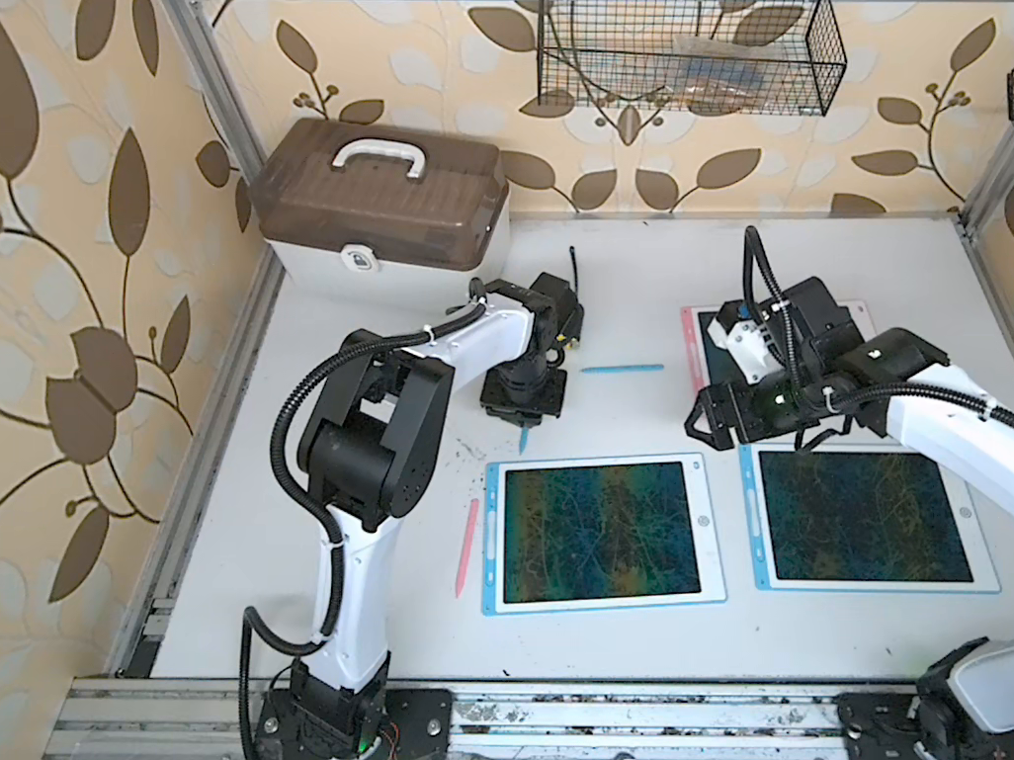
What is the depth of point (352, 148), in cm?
102.4
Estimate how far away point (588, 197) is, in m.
1.241
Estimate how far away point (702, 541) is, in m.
0.888
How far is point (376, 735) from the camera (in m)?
0.700
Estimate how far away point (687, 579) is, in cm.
85.5
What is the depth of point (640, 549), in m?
0.877
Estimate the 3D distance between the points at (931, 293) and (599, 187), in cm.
55.4
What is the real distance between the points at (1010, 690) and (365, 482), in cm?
54.2
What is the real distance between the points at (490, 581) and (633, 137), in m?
0.678
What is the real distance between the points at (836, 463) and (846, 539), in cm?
10.1
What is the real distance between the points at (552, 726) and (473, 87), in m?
0.826
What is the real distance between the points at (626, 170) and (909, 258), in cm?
48.4
